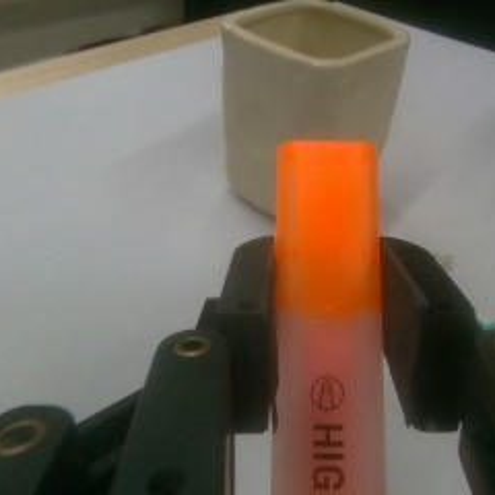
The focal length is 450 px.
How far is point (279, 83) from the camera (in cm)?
21.4
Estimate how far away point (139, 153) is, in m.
0.328
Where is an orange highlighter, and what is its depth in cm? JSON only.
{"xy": [328, 438], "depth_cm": 8.6}
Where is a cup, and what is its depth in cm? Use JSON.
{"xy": [318, 95], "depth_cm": 20.8}
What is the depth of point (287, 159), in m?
0.093
